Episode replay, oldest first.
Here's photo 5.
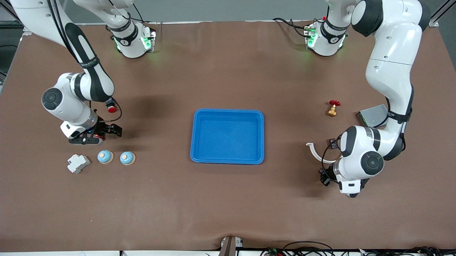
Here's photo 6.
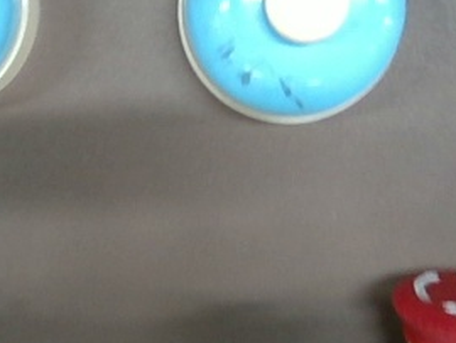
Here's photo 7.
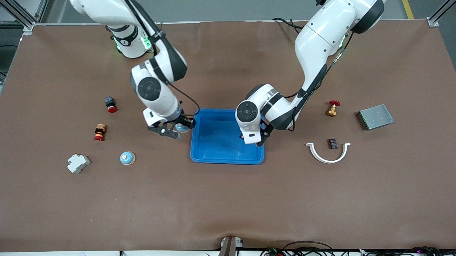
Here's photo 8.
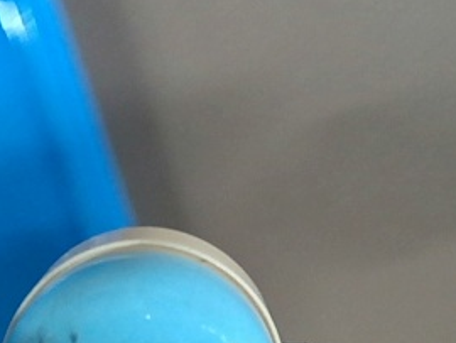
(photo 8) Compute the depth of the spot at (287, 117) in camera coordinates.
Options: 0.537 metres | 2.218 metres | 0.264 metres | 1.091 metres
0.264 metres
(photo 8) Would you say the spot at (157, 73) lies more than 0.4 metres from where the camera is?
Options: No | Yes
No
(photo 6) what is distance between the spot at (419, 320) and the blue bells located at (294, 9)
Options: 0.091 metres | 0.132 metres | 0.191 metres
0.091 metres
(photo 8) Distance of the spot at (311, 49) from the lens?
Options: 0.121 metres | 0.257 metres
0.257 metres
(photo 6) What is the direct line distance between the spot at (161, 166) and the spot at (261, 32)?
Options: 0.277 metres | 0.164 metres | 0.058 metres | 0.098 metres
0.058 metres
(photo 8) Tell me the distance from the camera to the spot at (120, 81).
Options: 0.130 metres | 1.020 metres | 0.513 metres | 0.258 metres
0.258 metres
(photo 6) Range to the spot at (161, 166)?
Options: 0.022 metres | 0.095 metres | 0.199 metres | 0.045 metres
0.199 metres
